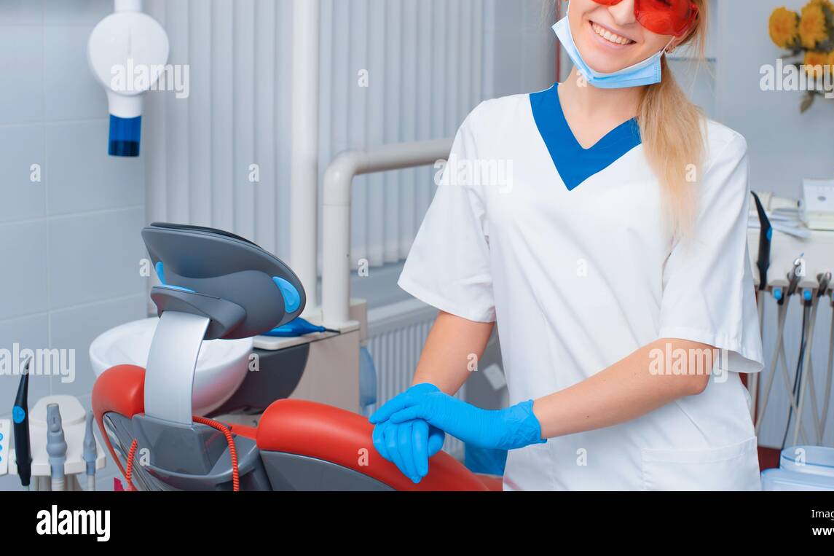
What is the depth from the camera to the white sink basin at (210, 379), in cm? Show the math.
Opposite edges: (89, 347), (243, 381)
Actual size across the view: about 23.7 cm
Size in pixels = sqrt((243 - 89)^2 + (381 - 347)^2) = 158 px
Focal length: about 980 px
Depth = focal length * actual size / size in pixels = 980 * 23.7 / 158 = 147.0 cm
